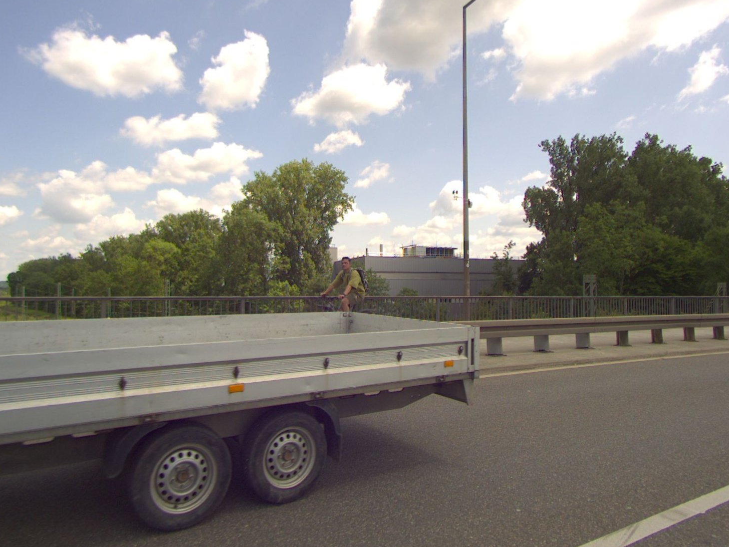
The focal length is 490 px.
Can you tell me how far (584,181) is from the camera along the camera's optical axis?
76073mm

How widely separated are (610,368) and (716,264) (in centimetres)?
5783

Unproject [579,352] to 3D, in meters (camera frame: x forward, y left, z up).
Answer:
(9.65, -4.09, -1.46)

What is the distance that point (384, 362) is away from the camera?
3.49 m

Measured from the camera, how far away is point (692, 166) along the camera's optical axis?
235 ft

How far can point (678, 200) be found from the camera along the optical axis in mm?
73605

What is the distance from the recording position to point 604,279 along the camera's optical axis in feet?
175

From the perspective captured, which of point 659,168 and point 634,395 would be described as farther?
point 659,168

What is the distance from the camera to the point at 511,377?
450 centimetres

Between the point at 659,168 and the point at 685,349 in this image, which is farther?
the point at 659,168

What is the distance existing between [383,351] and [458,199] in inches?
398

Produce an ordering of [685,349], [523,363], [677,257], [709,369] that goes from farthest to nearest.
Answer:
[677,257] > [685,349] > [709,369] > [523,363]

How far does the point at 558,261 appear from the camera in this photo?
52627mm

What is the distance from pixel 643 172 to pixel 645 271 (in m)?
25.5

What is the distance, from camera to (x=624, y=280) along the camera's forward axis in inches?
2274

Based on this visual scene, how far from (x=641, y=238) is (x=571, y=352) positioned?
182ft

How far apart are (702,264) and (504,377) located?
6035 centimetres

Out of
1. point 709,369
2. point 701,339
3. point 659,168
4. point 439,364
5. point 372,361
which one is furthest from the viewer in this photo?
point 659,168

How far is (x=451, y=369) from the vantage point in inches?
151

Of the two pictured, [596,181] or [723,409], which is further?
[596,181]

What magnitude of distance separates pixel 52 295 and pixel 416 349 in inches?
260

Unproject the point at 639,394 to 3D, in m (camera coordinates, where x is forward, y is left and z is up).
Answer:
(6.68, -3.61, -1.53)

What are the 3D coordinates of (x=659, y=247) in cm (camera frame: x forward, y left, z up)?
(5715, -3291, 275)
